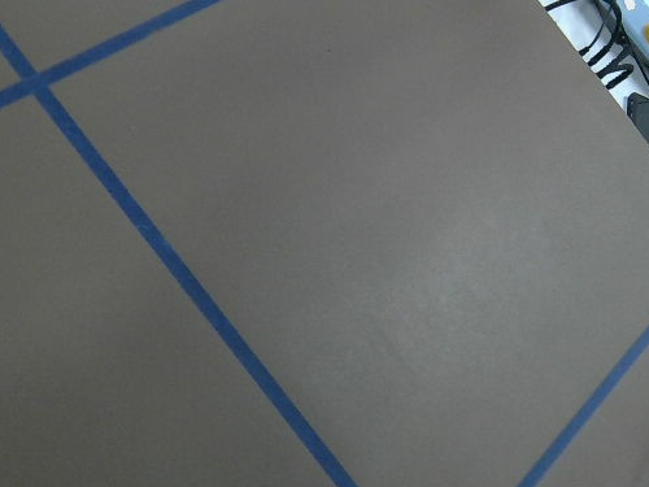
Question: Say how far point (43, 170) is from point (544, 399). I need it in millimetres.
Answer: 361 millimeters

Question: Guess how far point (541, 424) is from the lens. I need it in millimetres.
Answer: 416 millimeters

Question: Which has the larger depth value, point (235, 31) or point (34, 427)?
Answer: point (235, 31)

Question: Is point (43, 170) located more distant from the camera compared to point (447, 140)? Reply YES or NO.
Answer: NO

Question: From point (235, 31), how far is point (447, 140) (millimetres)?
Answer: 174 millimeters

